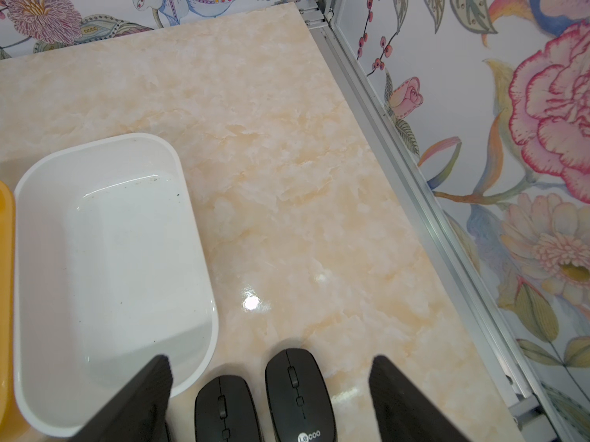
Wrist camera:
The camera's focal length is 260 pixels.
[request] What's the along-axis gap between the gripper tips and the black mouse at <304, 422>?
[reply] 7.6 cm
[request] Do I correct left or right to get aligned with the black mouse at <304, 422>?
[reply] Right
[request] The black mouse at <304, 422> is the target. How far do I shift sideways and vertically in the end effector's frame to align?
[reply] Right 2.8 cm, down 16.5 cm
